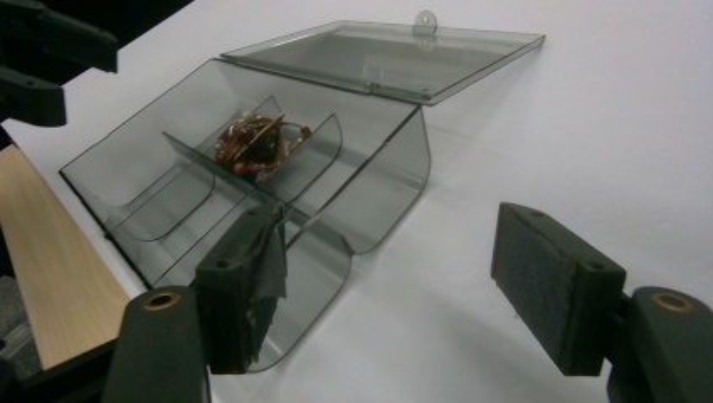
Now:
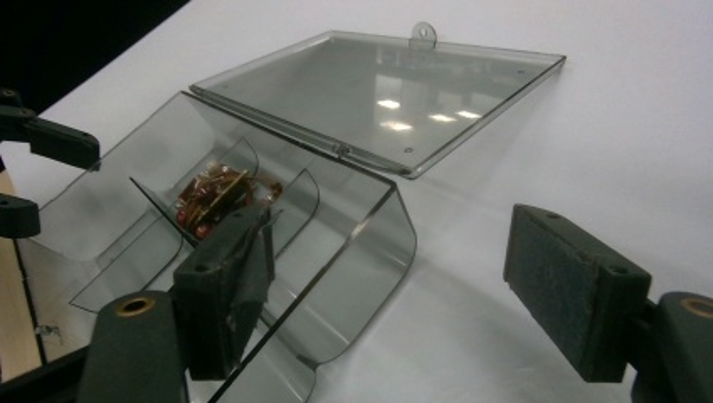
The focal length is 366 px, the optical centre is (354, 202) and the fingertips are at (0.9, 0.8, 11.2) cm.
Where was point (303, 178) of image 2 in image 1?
[329, 123]
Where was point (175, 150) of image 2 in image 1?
[204, 111]
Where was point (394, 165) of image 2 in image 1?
[416, 94]
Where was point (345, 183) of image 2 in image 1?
[367, 129]
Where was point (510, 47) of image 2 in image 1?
[499, 30]
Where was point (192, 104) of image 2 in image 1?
[222, 71]
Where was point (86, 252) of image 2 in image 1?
[117, 198]
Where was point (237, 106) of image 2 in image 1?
[271, 66]
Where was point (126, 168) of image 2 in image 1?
[161, 122]
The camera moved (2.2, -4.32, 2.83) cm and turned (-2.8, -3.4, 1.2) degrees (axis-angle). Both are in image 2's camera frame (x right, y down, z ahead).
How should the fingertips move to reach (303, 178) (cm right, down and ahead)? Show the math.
Same point in image 1: (329, 123)
Lens distortion: small
Corrected for the turn = (329, 123) rotated by (2.8, 3.4, -1.2) degrees = (349, 105)
Disparity in y = 105 − 178 = -73 px
Pixels from centre = 105 − 202 = -97 px
Depth = (focal length × move down − pixels from centre × move ahead) ÷ disparity = (366 × (-4.32) − (-97) × 2.83) ÷ (-73) = (-1581.12 − (-274.51)) ÷ (-73) = -1306.61 ÷ (-73) = 17.9 cm
Right of the camera = (x − centre x) × depth ÷ focal length = (303 − 354) × 17.9 ÷ 366 = -2.5 cm
Down from the camera = (y − centre y) × depth ÷ focal length = (178 − 202) × 17.9 ÷ 366 = -1.2 cm
From the fingertips = (right, down, depth) − fingertips = (-2.5, -1.2, 17.9) − (0.9, 0.8, 11.2) = (-3.4, -2.0, 6.7) cm
Would the fingertips close on that exact spot? no
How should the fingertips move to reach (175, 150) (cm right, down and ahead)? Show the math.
Same point in image 1: (204, 111)
Lens distortion: small
Corrected for the turn = (204, 111) rotated by (2.8, 3.4, -1.2) degrees = (225, 97)
Disparity in y = 97 − 150 = -53 px
Pixels from centre = 97 − 202 = -105 px
Depth = (focal length × move down − pixels from centre × move ahead) ÷ disparity = (366 × (-4.32) − (-105) × 2.83) ÷ (-53) = (-1581.12 − (-297.15)) ÷ (-53) = -1283.97 ÷ (-53) = 24.2 cm
Right of the camera = (x − centre x) × depth ÷ focal length = (175 − 354) × 24.2 ÷ 366 = -11.8 cm
Down from the camera = (y − centre y) × depth ÷ focal length = (150 − 202) × 24.2 ÷ 366 = -3.4 cm
From the fingertips = (right, down, depth) − fingertips = (-11.8, -3.4, 24.2) − (0.9, 0.8, 11.2) = (-12.7, -4.2, 13.0) cm
Would the fingertips close on that exact spot? no
